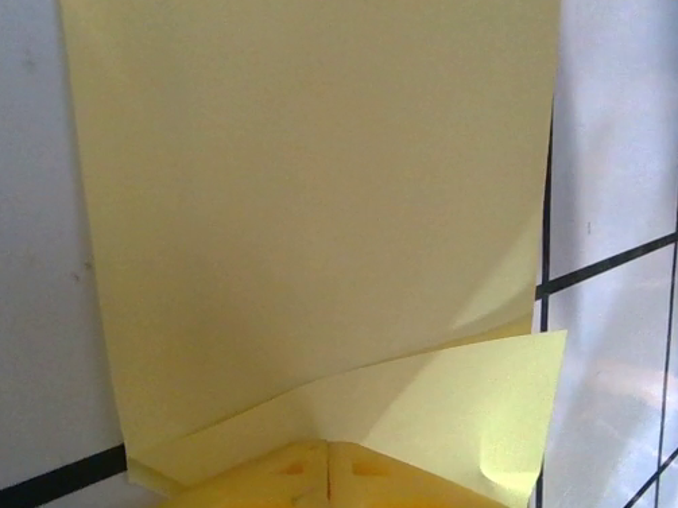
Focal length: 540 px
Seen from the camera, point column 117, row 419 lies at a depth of 68 mm.
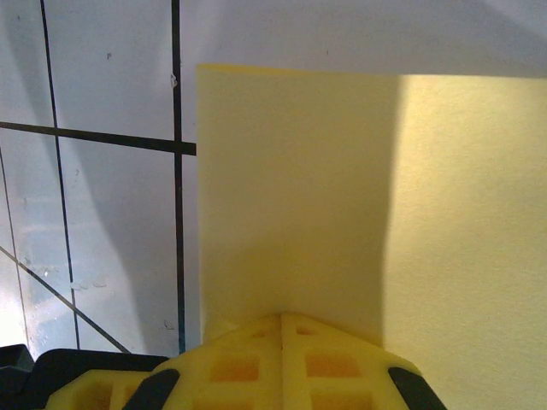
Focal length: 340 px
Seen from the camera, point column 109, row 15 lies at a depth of 123 mm.
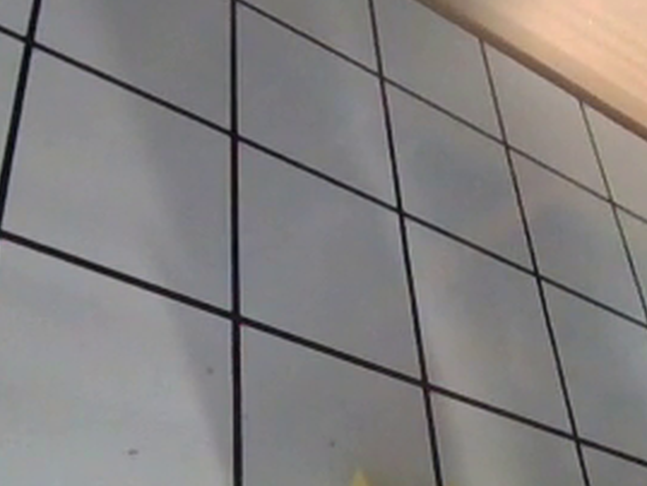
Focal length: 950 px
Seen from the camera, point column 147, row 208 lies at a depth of 376 mm.
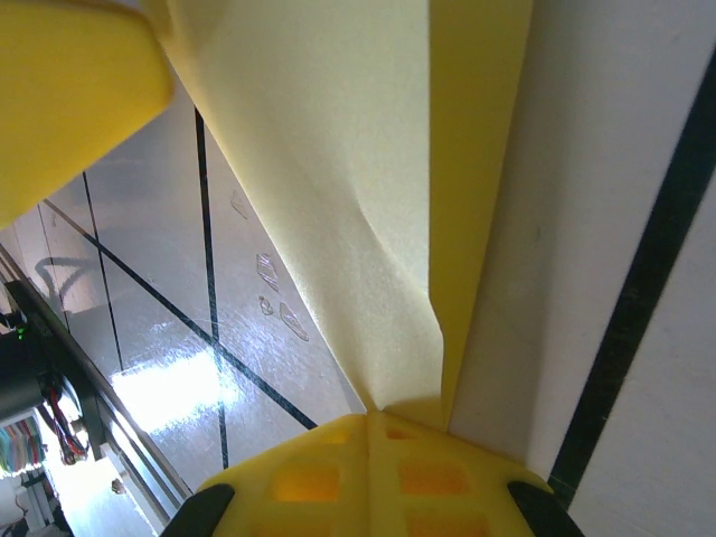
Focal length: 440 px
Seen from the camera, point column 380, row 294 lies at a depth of 76 mm.
